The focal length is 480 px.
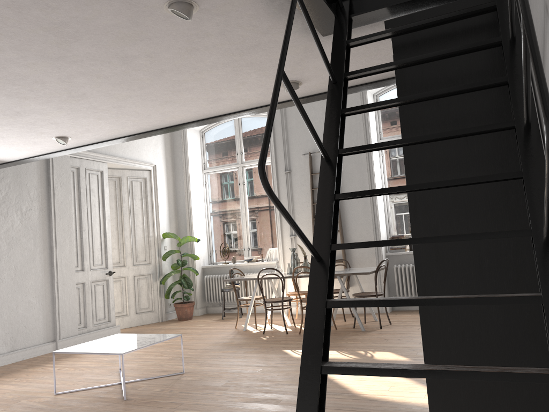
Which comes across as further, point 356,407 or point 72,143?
point 72,143

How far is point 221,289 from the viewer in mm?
8570

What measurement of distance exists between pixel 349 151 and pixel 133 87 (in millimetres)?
2072

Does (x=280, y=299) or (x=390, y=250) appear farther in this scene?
(x=390, y=250)

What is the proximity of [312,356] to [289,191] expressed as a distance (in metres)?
6.80

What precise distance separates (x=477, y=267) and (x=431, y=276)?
228 millimetres

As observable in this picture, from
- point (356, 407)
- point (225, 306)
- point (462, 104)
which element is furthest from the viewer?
point (225, 306)

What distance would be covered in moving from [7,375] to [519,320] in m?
5.36

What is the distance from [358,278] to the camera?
788cm

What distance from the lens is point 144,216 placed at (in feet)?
28.7

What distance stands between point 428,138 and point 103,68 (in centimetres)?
222

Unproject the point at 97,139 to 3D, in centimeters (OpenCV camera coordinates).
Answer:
(-185, -74, 499)

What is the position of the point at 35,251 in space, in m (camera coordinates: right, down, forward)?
(-3.27, 0.57, 6.52)

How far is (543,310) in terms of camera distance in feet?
5.10

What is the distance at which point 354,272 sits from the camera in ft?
20.8

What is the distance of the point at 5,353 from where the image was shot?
596 cm

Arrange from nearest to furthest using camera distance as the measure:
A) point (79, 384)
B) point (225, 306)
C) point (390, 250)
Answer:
point (79, 384) → point (390, 250) → point (225, 306)

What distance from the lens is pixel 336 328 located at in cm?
668

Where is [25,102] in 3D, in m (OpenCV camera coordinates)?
(-1.93, -0.83, 3.68)

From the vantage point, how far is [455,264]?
2410 mm

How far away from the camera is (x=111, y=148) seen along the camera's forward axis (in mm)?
8041

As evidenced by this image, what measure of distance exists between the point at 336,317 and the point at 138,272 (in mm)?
3601

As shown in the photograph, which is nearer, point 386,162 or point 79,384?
point 79,384
